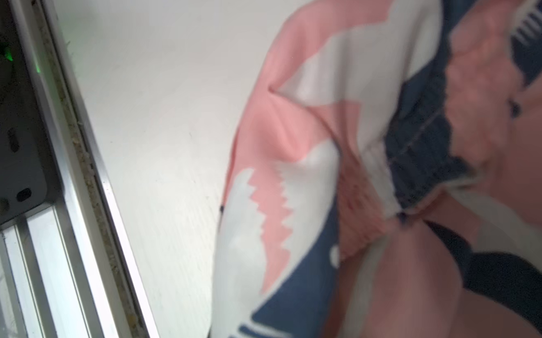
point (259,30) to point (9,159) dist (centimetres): 18
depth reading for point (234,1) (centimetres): 17
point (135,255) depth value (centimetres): 16
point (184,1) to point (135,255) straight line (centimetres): 15
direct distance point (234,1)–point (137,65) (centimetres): 7
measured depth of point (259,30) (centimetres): 17
